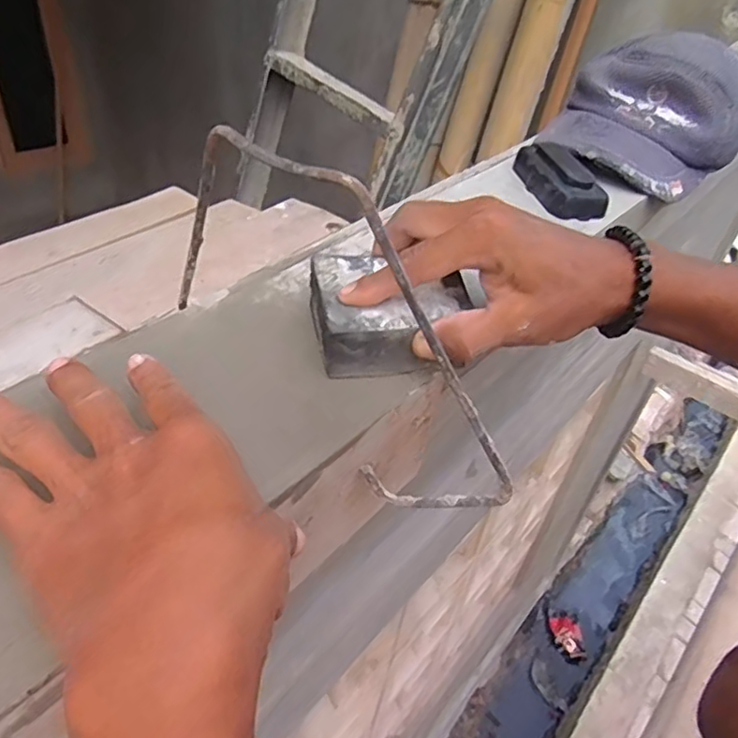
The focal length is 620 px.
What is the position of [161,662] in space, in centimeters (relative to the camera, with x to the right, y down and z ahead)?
(-5.5, 7.7, 16.2)

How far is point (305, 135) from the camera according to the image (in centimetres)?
179.9

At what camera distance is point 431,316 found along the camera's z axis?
0.330m

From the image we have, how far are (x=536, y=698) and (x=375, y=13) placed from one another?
7.545ft

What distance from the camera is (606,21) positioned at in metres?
1.281

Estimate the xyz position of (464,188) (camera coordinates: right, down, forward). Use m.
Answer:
(0.081, -0.153, 0.524)

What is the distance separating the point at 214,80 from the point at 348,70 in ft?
2.800

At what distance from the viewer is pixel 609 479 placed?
8.360 feet

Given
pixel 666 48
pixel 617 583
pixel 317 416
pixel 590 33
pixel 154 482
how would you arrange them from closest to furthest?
1. pixel 154 482
2. pixel 317 416
3. pixel 666 48
4. pixel 590 33
5. pixel 617 583

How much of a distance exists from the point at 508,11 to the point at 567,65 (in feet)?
0.738

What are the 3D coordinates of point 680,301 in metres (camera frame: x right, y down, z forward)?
(0.158, -0.034, 0.313)

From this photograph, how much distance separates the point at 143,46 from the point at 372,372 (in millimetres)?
2514

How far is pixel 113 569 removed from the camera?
0.592ft

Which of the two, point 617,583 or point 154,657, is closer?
point 154,657

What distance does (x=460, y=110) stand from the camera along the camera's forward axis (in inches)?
49.79

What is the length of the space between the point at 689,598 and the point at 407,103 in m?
2.149

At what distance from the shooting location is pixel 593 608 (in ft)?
8.227

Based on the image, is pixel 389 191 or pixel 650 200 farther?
pixel 389 191

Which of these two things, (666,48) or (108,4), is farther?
(108,4)

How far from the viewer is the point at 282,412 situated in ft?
1.018

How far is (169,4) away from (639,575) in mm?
2849

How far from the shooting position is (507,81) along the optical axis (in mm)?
1224

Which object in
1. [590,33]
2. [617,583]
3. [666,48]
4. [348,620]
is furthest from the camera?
[617,583]
